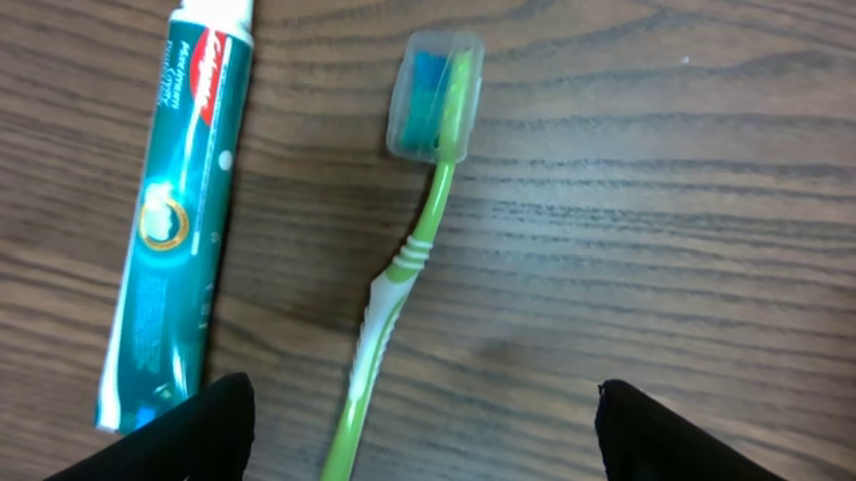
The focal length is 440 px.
If a tag for the gripper must sit beside it facing away from the teal toothpaste tube, should it go on the gripper's right or left side?
Right.
Taking x to grow rightward, would the offset dx = x_object - x_centre for the teal toothpaste tube be positive or negative?
Negative.
